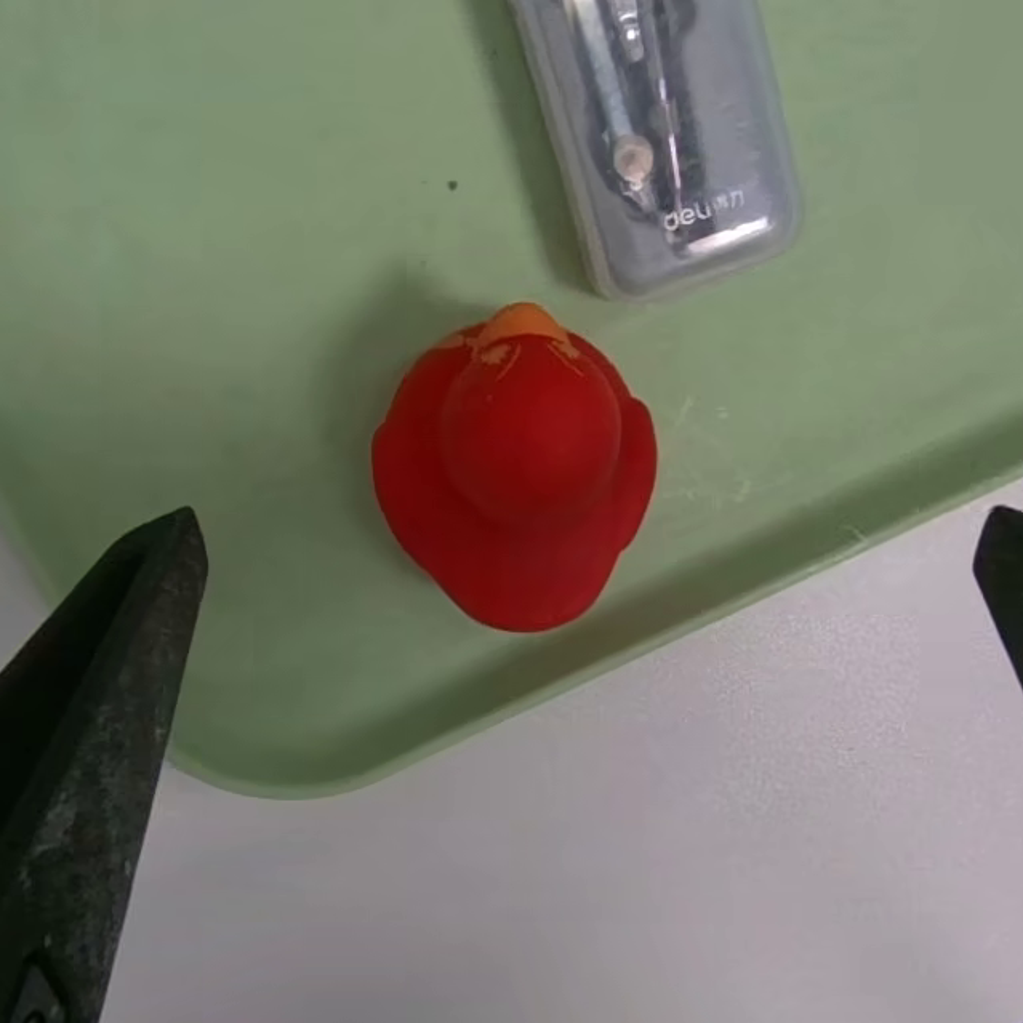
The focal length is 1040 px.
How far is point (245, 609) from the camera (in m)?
0.187
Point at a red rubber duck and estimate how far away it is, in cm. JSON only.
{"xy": [517, 465], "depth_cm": 14.6}
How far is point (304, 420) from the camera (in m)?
0.180
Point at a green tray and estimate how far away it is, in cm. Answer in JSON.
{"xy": [125, 287], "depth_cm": 16.9}
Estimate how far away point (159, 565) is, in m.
0.106
